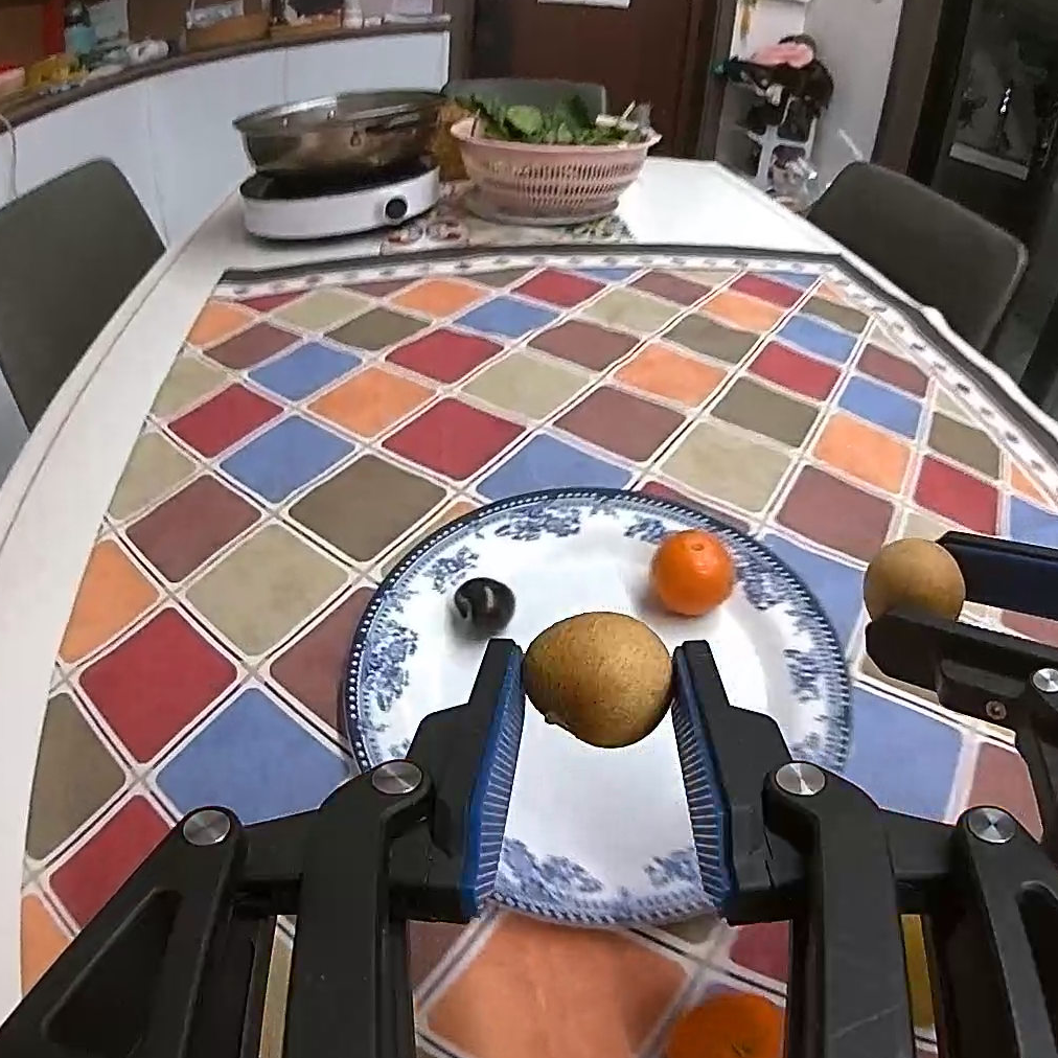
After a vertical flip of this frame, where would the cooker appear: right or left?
left
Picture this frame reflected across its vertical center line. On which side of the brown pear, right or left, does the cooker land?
right
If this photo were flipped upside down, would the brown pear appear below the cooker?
no
